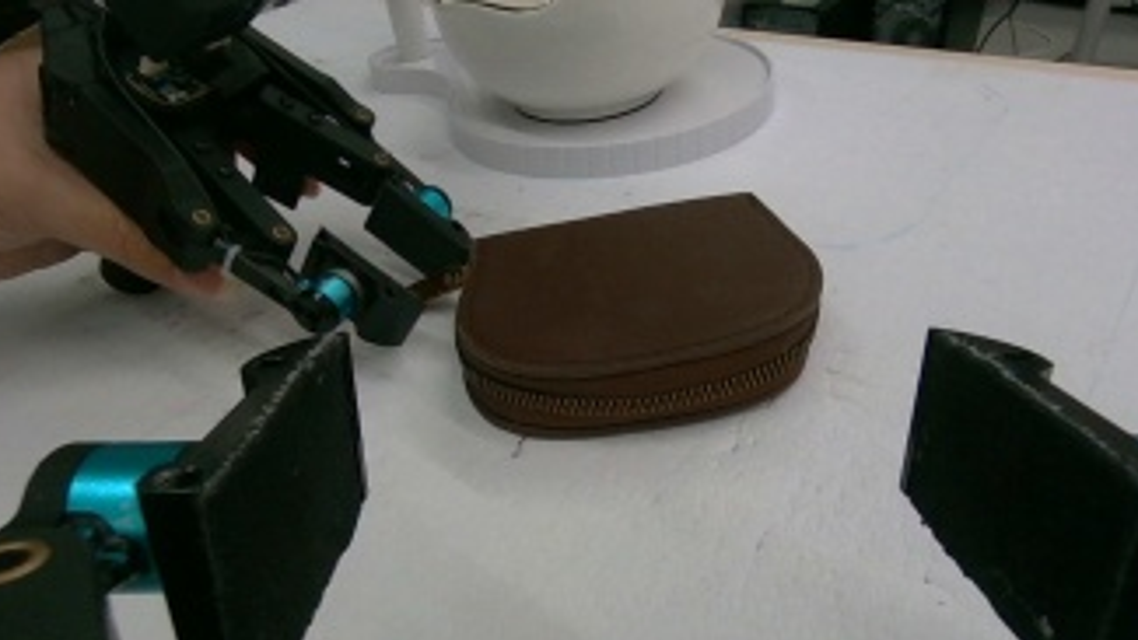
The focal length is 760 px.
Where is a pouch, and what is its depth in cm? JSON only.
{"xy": [632, 313], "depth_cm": 21.1}
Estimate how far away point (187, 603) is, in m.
0.073
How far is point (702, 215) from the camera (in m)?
0.244
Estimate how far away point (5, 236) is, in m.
0.233
